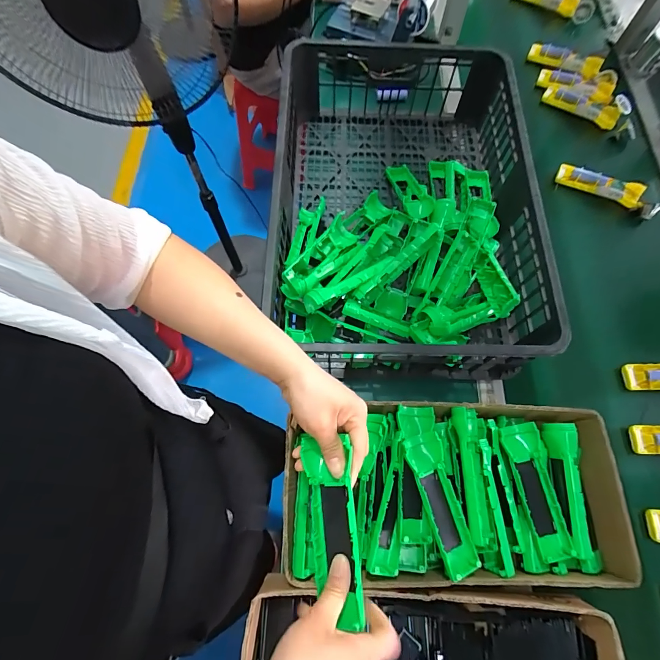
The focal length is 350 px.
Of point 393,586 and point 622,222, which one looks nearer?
point 393,586

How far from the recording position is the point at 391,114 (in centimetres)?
75.7

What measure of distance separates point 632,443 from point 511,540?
269 millimetres

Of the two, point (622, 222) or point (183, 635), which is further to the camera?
point (622, 222)

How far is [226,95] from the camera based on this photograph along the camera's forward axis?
200.3 centimetres

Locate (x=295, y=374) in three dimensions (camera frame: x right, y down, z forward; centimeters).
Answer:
(-3.1, 4.3, 33.1)

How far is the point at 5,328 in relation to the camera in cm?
17.6

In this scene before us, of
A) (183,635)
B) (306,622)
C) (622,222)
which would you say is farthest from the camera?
(622,222)

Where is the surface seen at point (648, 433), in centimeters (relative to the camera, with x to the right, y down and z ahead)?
(48.6, 16.0, 51.3)

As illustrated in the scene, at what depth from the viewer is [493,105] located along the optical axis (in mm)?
656

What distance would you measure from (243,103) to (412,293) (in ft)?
4.050

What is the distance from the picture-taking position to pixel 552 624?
0.404m

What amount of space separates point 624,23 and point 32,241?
1.239 metres

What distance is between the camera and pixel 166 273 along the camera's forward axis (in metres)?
0.337

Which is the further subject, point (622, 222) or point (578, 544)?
point (622, 222)

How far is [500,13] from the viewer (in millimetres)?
933

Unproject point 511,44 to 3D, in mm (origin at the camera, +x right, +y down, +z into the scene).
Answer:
(485, -755, 959)

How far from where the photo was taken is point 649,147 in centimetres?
73.8

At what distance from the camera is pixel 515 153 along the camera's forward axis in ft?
1.900

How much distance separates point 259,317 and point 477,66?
0.630 m

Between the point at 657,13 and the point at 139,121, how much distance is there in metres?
1.089

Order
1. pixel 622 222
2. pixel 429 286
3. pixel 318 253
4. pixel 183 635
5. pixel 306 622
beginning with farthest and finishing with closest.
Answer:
pixel 622 222 > pixel 318 253 > pixel 429 286 > pixel 183 635 > pixel 306 622

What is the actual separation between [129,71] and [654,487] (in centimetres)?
119.1
